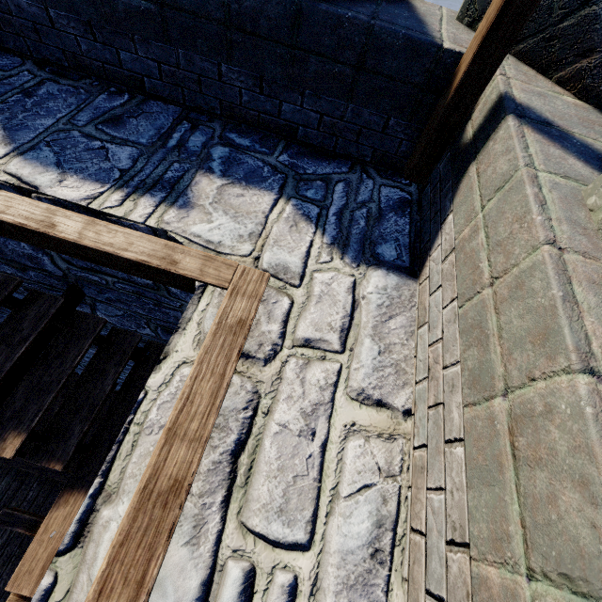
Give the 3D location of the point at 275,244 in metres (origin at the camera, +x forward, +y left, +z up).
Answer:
(2.26, 0.19, 0.43)

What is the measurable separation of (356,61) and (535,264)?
207 cm

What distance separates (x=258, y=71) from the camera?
2.49 metres

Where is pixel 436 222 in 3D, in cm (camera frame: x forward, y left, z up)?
(228, -103, 60)

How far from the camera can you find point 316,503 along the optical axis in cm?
147

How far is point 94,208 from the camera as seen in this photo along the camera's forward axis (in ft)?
7.02

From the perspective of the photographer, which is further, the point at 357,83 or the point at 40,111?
the point at 40,111

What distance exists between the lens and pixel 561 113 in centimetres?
184

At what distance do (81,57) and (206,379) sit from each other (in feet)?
10.6

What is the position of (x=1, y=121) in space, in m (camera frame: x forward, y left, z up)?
(2.41, 2.40, 1.43)

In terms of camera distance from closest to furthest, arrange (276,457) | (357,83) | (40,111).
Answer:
1. (276,457)
2. (357,83)
3. (40,111)

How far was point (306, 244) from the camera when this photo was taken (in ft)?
7.59

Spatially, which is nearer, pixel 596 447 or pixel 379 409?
pixel 596 447

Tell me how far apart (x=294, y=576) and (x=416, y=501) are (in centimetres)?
65

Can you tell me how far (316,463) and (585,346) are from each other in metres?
1.24

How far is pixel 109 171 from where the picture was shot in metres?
2.34

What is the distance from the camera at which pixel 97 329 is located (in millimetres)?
3139

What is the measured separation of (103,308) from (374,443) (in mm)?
3586

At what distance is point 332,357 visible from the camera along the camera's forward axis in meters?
1.88

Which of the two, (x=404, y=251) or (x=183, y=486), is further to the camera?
(x=404, y=251)

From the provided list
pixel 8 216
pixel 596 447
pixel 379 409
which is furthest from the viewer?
pixel 8 216

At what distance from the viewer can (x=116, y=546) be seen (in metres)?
1.25

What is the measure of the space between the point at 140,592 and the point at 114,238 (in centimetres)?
186
